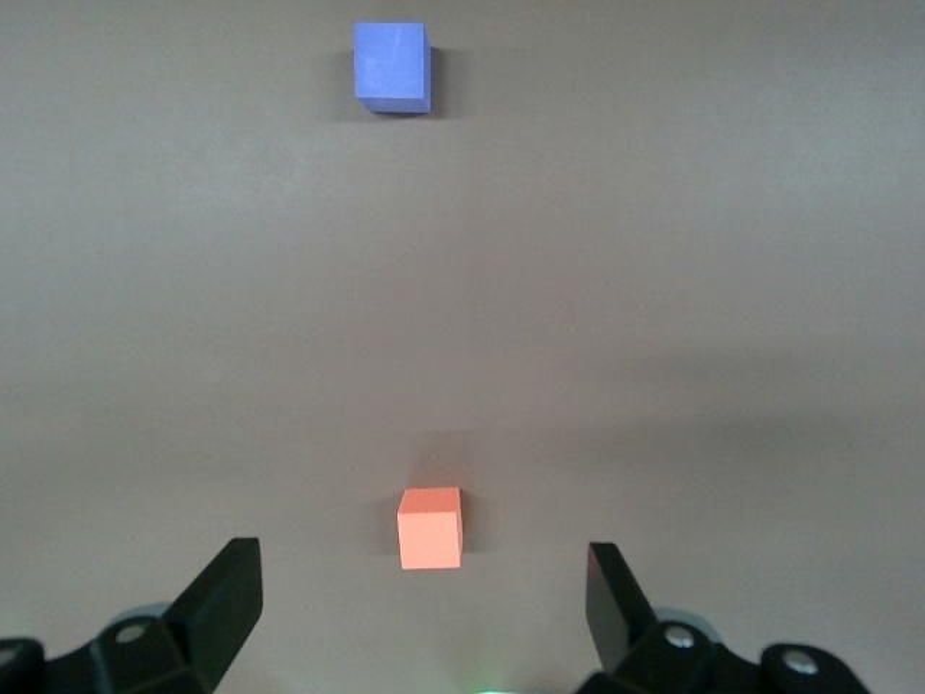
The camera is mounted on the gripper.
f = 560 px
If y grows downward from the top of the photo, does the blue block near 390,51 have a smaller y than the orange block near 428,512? yes
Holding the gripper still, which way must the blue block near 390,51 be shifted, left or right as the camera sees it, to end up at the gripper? right
